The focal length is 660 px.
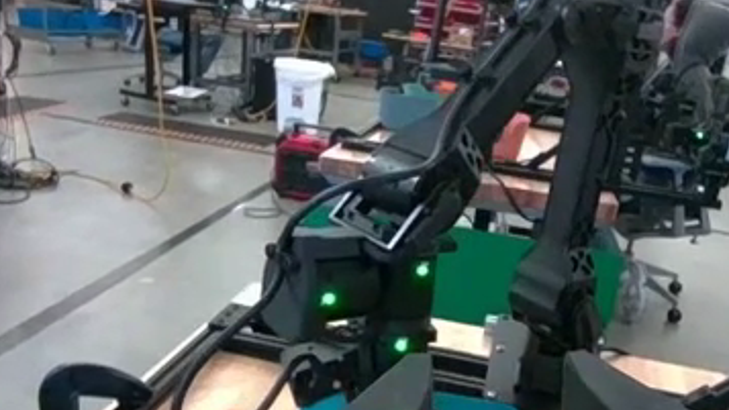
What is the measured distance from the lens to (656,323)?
2797 millimetres

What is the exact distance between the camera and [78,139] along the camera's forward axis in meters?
5.237

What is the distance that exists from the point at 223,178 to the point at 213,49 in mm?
1778

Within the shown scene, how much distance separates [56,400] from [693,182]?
5.459 feet

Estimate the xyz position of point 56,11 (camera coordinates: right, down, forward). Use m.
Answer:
(-2.574, -1.618, 6.087)

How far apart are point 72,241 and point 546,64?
330.6cm

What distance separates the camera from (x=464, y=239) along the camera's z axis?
5.495 ft

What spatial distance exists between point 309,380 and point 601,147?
0.331m

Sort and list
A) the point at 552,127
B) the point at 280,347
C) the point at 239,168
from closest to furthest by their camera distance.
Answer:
1. the point at 280,347
2. the point at 552,127
3. the point at 239,168

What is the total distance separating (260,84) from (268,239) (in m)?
2.541

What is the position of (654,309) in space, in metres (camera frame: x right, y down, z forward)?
(1.363, 0.484, 2.945)

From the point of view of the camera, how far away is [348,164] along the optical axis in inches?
70.24

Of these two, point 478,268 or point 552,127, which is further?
point 552,127

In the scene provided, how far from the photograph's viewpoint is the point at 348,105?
17.460ft

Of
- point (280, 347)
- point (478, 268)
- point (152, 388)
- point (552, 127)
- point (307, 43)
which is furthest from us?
point (307, 43)

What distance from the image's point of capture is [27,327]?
258.2cm

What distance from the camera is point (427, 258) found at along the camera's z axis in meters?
0.491

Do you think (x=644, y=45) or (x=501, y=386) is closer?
(x=644, y=45)

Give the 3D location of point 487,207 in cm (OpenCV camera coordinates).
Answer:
(32.2, 0.6, 171.6)

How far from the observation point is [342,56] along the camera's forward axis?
569.8cm

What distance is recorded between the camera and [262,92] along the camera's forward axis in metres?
5.966

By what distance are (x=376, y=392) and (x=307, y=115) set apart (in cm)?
529.9

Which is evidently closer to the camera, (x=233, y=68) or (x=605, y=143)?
(x=605, y=143)
